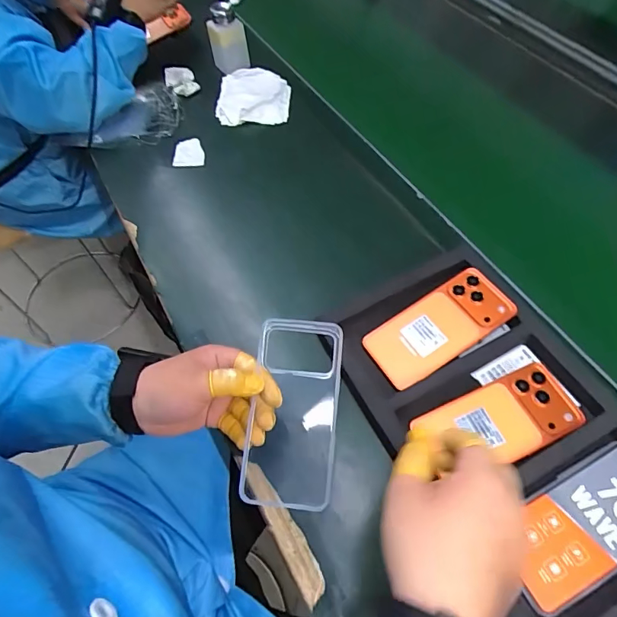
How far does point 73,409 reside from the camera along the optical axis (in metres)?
0.378

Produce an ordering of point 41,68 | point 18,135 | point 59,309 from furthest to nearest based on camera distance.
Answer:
point 59,309 > point 18,135 > point 41,68

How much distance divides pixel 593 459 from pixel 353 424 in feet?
0.748

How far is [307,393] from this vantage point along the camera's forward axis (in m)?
0.496

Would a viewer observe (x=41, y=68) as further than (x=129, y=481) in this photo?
Yes

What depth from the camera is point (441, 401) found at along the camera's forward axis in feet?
1.479

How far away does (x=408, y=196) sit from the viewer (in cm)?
63.9

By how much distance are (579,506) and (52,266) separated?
5.093ft

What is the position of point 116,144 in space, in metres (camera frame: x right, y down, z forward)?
(-0.314, -0.268, 0.710)

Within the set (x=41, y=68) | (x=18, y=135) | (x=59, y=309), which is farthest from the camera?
(x=59, y=309)

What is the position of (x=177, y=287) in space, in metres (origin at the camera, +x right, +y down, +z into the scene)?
(-0.175, -0.028, 0.579)

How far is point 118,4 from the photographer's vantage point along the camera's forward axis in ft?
2.266

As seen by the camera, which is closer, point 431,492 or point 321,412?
point 431,492

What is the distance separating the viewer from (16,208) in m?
0.913

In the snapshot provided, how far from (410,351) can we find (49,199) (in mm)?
844

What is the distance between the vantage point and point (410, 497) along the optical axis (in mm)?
288

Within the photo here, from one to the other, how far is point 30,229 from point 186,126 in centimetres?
53.2

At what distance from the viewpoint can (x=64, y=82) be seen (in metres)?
0.658

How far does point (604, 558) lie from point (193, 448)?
465 millimetres

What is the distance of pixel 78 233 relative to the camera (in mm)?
1041

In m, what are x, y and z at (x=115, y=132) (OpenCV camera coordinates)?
(-0.320, -0.292, 0.719)

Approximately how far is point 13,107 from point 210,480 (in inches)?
25.04
